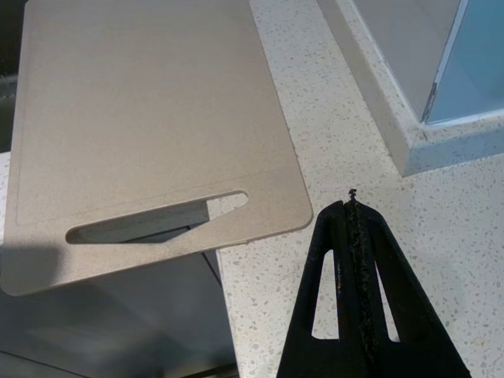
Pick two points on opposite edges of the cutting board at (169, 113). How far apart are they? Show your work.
Actual span ≈ 24.9 cm
Edge pixels: (12, 150), (274, 89)
Span in pixels = √((274 - 12)² + (150 - 89)²) = 269 px
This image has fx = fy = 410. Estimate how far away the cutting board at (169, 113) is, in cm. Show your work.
Distance from the camera = focal length · actual span / span in pixels = 410 · 24.9 / 269 = 38.0 cm
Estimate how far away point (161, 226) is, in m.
0.346
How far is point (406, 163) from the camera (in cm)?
34.0
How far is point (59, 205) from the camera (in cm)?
34.7
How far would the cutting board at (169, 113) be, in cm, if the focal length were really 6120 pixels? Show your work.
Distance from the camera = focal length · actual span / span in pixels = 6120 · 24.9 / 269 = 566.5 cm
